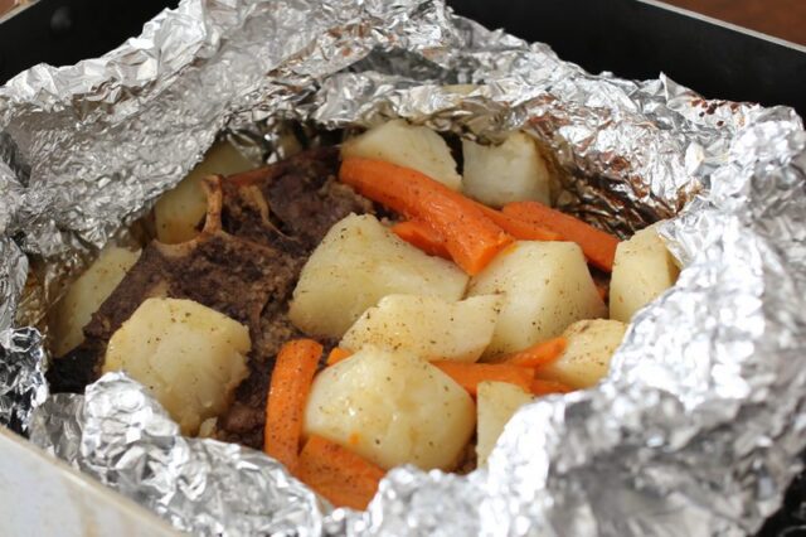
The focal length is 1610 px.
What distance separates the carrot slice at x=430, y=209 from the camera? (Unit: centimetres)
67.9 centimetres from the camera.
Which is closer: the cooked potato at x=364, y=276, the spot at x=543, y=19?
I'd say the cooked potato at x=364, y=276.
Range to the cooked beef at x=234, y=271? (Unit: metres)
About 0.661 metres.
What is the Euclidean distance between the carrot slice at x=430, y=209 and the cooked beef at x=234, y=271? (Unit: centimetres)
Roughly 8.6 centimetres in a straight line.
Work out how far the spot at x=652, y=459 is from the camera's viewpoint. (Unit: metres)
Approximately 0.498 metres.
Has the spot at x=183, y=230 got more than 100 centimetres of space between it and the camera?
No.
